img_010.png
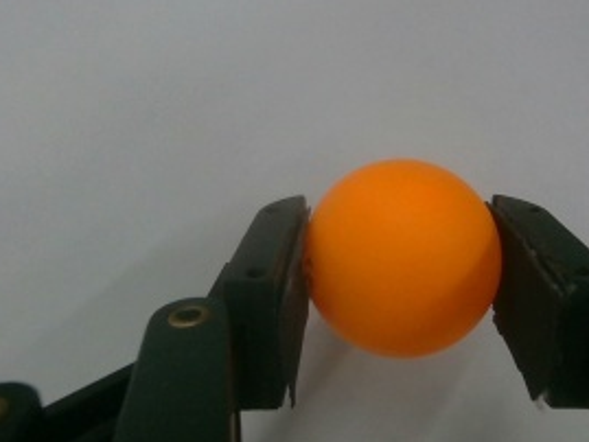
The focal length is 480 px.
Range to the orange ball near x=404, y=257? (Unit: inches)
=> 2.7 in
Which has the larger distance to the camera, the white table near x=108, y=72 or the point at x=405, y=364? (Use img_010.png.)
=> the white table near x=108, y=72
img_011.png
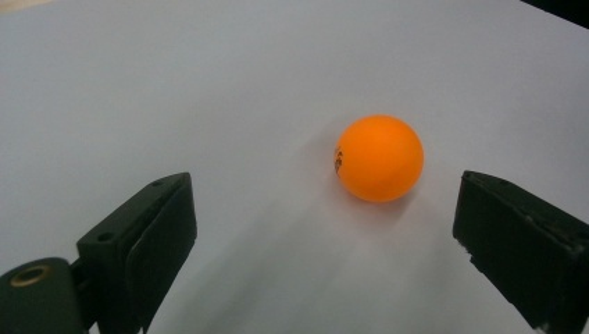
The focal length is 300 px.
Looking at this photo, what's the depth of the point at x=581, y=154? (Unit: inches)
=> 7.3 in
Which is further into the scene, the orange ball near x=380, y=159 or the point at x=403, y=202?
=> the point at x=403, y=202
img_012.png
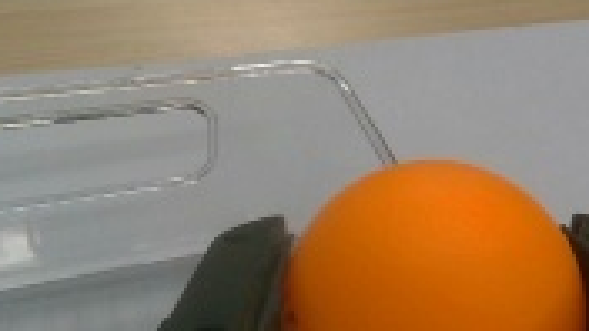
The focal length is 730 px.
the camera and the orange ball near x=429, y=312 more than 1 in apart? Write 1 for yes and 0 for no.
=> 1
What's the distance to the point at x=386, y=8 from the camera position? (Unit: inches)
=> 17.0 in
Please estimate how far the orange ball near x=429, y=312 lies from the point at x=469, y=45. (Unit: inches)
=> 12.7 in
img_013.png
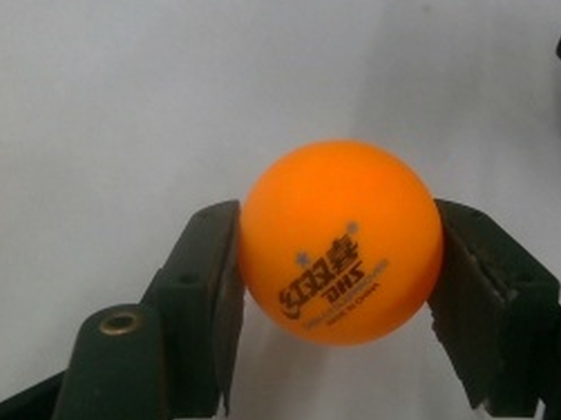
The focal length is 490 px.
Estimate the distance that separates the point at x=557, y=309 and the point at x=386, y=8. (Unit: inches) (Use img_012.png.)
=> 14.7 in
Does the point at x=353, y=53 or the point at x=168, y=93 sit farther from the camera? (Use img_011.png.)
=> the point at x=353, y=53
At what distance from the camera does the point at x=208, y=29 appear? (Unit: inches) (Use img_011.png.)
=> 8.5 in
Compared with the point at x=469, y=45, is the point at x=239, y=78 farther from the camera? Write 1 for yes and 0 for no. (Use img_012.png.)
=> 0
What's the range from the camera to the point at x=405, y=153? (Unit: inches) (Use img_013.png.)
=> 7.1 in
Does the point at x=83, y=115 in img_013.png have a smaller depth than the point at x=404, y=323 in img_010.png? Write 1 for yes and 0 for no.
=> 0
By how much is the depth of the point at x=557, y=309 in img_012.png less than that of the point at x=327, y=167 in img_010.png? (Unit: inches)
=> 3.4 in
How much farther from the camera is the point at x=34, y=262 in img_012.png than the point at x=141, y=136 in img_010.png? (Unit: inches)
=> 3.4 in
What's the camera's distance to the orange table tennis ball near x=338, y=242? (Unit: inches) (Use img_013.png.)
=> 2.7 in
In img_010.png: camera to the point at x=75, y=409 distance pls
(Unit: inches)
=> 2.6 in
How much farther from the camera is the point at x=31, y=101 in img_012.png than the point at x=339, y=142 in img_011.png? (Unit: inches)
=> 2.3 in
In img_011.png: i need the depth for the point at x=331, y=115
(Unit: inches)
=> 7.1 in
